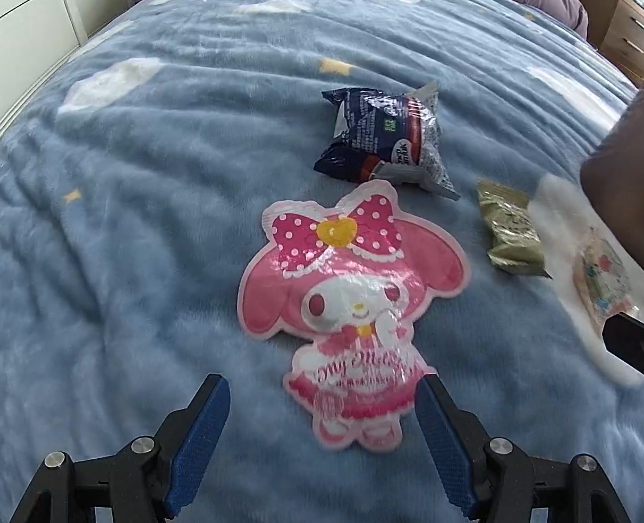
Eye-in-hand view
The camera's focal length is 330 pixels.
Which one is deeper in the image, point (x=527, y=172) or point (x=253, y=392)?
point (x=527, y=172)
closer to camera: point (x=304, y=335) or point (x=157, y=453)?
point (x=157, y=453)
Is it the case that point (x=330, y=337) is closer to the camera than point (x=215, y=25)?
yes
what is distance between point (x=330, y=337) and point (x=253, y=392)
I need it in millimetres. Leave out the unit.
40
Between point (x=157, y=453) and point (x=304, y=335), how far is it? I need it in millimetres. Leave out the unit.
80
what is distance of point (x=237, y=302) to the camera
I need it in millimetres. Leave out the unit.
144
